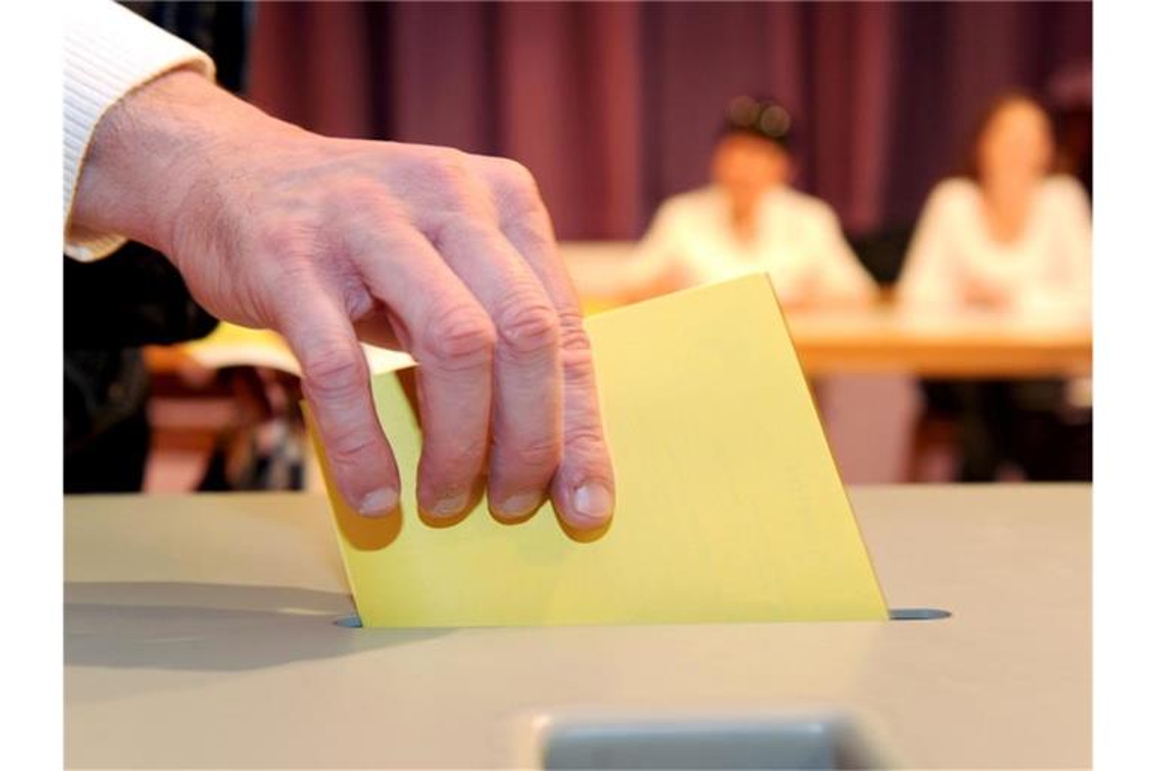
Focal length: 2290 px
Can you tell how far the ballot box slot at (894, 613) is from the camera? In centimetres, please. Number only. 68.4
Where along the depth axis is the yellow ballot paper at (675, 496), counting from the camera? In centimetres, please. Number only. 67.2
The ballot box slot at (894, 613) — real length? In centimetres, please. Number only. 18.1
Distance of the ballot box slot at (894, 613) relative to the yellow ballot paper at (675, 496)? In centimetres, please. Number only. 7.6
